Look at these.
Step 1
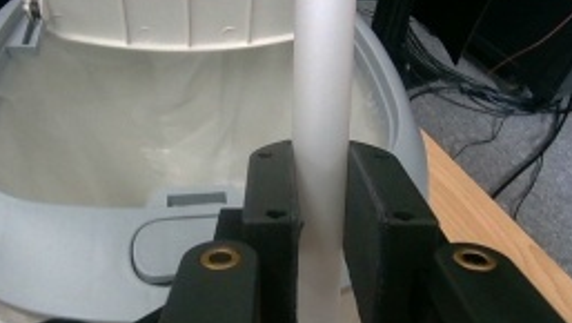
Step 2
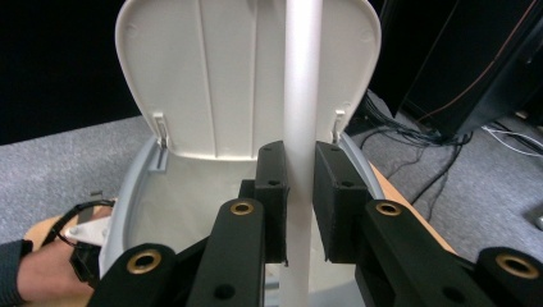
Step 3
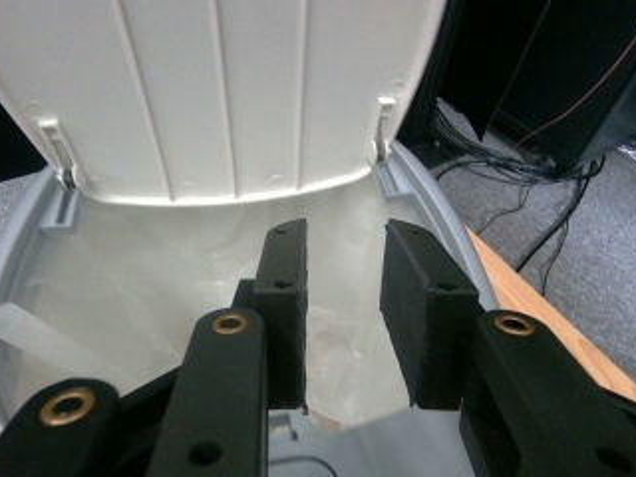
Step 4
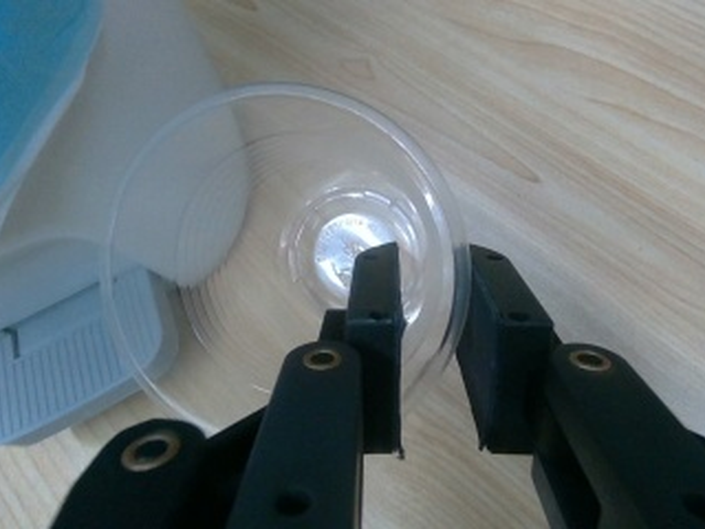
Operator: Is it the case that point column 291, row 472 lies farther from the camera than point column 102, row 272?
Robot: Nope
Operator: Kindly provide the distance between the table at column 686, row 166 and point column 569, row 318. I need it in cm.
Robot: 8.1 cm
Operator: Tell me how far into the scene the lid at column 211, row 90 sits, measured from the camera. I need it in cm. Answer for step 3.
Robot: 17.6 cm
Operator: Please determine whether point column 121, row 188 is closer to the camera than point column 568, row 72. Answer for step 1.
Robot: Yep
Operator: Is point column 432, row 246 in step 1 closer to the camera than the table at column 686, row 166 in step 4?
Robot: Yep
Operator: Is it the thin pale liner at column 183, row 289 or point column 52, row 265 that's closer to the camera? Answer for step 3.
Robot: Point column 52, row 265
